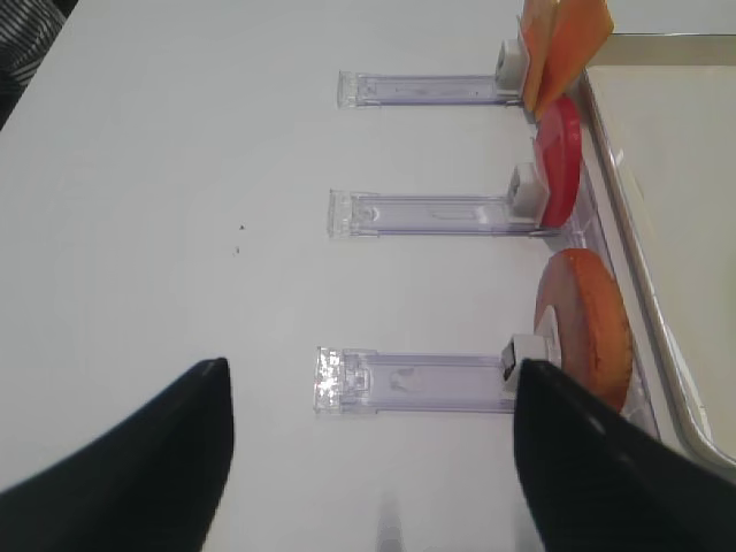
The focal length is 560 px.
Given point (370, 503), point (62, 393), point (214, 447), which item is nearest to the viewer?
point (214, 447)

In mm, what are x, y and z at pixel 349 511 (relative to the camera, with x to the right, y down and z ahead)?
(-11, 136, 296)

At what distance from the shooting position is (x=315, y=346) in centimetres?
35.3

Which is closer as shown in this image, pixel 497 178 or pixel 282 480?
pixel 282 480

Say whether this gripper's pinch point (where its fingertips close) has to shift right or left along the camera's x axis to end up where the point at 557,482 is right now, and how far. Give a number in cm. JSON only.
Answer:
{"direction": "right", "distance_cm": 3.2}

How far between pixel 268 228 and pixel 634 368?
25.3cm

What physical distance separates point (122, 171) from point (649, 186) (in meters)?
0.40

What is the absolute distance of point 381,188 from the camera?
42.9cm

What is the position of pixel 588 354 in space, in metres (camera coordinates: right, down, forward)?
(0.097, 0.046, 0.250)

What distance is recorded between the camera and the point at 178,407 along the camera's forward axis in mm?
92

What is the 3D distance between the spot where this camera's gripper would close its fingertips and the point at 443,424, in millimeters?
214

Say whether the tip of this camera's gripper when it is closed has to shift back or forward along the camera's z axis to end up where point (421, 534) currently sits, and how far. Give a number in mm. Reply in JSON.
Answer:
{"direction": "forward", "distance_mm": 165}

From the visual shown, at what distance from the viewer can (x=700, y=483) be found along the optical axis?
0.238 feet

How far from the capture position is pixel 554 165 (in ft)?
1.14

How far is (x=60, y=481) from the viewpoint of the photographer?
7.1cm

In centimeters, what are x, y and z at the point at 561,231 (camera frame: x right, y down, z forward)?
(13.2, -1.3, 38.8)

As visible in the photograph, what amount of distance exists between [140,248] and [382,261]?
0.573 ft

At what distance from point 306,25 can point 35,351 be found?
1.241 ft

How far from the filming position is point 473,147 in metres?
0.45

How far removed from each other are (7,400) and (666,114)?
1.654 ft

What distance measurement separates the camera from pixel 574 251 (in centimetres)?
28.9

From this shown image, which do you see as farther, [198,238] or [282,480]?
[198,238]

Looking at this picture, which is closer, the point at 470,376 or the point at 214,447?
the point at 214,447

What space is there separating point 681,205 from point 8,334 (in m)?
0.46

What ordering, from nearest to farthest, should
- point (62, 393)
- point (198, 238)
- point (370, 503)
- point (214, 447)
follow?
point (214, 447), point (370, 503), point (62, 393), point (198, 238)

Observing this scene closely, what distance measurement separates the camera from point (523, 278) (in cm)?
37.0

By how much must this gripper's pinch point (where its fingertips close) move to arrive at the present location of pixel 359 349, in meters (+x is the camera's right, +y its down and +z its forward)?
(-0.007, 0.034, 0.228)
